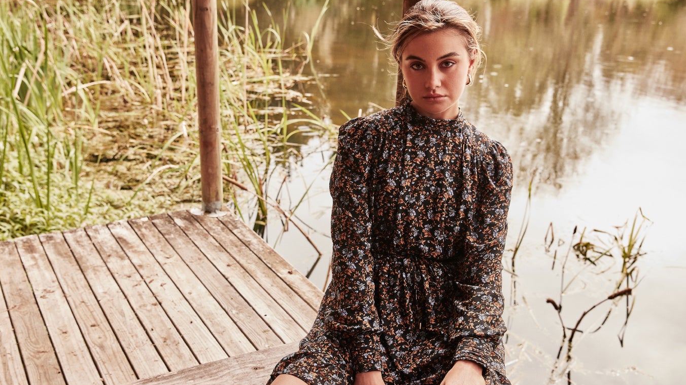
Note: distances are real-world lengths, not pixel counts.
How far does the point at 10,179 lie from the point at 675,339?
343 cm

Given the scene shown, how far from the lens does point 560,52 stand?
686cm

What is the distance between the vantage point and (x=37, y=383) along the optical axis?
70.6 inches

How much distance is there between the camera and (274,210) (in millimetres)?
3748

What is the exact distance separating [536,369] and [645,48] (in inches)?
216

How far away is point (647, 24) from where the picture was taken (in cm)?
784

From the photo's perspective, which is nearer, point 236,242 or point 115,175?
point 236,242

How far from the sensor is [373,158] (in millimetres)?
1380

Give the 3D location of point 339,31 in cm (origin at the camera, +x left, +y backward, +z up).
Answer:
(5, -796, 211)

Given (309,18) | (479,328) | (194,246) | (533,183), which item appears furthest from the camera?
(309,18)

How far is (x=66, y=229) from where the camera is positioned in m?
2.93

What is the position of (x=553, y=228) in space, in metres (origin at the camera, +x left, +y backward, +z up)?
(-1.30, -3.77, -0.22)

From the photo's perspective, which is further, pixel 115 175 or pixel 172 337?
pixel 115 175

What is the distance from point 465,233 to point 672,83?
5574mm

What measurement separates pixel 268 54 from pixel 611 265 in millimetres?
4182

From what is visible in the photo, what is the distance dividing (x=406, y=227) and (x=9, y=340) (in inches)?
56.2

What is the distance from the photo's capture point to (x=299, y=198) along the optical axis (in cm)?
398

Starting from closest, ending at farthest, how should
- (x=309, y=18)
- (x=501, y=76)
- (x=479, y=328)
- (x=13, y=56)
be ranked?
1. (x=479, y=328)
2. (x=13, y=56)
3. (x=501, y=76)
4. (x=309, y=18)

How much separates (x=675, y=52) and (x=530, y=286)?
494 centimetres

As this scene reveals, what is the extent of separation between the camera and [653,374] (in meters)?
2.71

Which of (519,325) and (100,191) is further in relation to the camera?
(100,191)

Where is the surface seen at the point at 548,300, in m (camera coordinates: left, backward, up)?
(-0.81, -2.41, -0.42)

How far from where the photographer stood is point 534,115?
5314 millimetres
